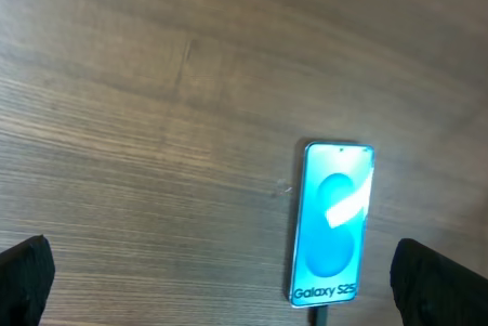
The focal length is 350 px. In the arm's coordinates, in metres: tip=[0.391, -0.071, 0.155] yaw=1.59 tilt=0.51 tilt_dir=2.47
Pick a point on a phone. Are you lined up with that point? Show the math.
Phone: at (339, 163)
Where the gripper would land: (148, 161)
Error right in the picture ≈ 0.161 m
Error up in the picture ≈ -0.008 m
Picture right, in the arm's axes = (cos(yaw), sin(yaw)) = (cos(1.59), sin(1.59)) = (-0.019, 1.000)
Picture up, in the arm's axes = (-sin(yaw), cos(yaw)) = (-1.000, -0.019)
Move = error right × picture right + error up × picture up = 0.161 × (-0.019, 1.000) + (-0.008) × (-1.000, -0.019) = (0.005, 0.161) m
Goal = tip + move = (0.391, -0.071) + (0.005, 0.161) = (0.396, 0.090) m
Distance to move = √(0.005² + 0.161²) = 0.161 m
Lined up (within 0.02 m)? 0.161 ≥ 0.02, so no
